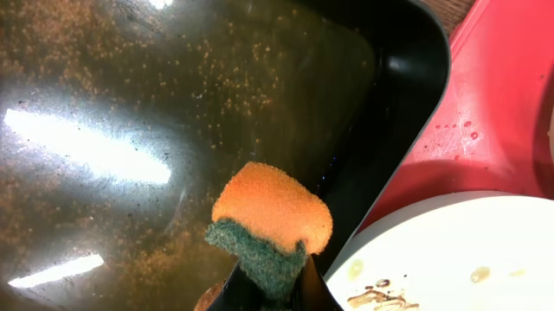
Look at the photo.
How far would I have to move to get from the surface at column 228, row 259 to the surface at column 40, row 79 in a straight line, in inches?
about 5.1 inches
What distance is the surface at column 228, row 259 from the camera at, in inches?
about 6.6 inches
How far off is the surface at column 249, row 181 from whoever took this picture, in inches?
about 3.3 inches
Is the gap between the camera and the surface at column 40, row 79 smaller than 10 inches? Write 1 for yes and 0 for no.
1
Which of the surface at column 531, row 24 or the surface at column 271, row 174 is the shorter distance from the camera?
the surface at column 271, row 174
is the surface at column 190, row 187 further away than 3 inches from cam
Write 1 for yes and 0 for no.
1
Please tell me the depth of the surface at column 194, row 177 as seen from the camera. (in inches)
about 5.7 inches
